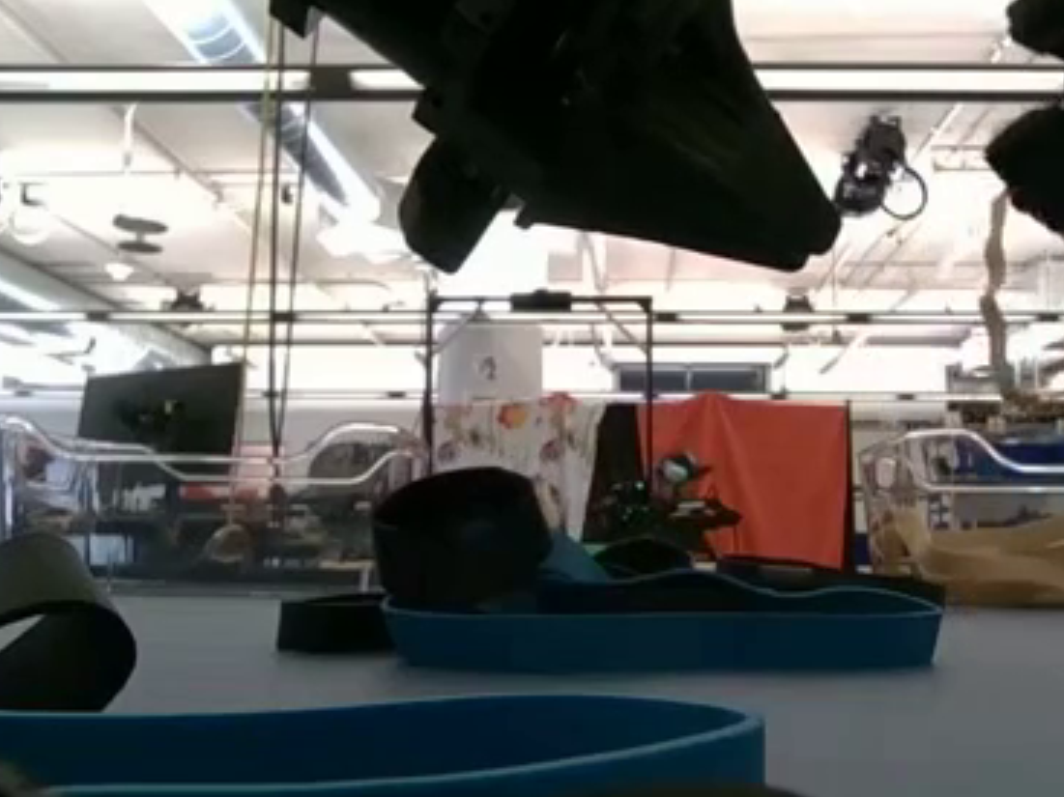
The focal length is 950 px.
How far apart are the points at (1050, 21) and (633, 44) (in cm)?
37.4
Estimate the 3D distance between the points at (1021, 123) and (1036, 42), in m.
0.047
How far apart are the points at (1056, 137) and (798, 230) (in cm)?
31.1
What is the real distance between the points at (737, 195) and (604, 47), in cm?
4.7
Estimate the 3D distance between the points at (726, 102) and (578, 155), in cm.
4.1
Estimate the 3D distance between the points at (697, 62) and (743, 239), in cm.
4.7
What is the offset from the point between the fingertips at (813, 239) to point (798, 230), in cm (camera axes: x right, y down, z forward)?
-0.7, 0.1, -1.4
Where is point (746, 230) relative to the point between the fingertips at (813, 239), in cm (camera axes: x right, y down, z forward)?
-1.8, -0.2, -0.1
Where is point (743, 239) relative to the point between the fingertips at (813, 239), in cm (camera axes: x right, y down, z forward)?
-1.9, 0.0, -0.2
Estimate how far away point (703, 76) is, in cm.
22.6
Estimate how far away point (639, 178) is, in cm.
24.8
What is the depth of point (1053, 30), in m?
0.479
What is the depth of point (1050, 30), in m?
0.480
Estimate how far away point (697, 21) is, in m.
0.221
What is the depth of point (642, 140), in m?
0.212
